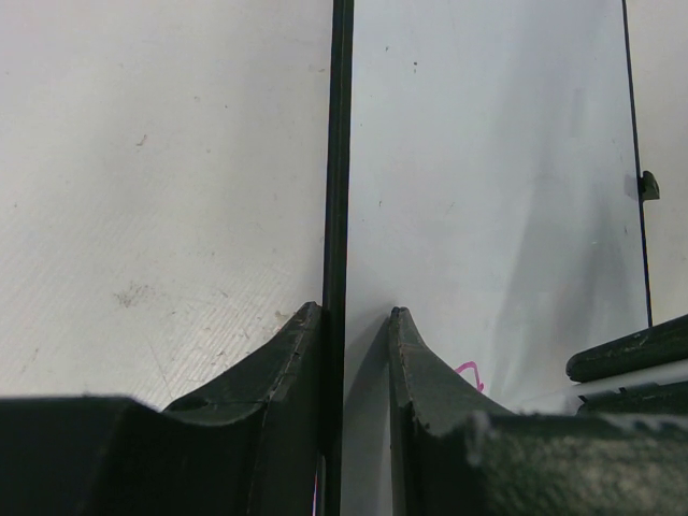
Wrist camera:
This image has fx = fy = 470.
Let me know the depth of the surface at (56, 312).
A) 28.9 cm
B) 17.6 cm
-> A)
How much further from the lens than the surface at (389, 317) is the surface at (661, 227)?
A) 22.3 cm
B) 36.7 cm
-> A)
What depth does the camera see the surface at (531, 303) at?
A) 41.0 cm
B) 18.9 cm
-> B)
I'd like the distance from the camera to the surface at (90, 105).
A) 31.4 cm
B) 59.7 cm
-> A)
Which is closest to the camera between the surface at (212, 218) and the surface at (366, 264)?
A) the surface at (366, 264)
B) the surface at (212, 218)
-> A)
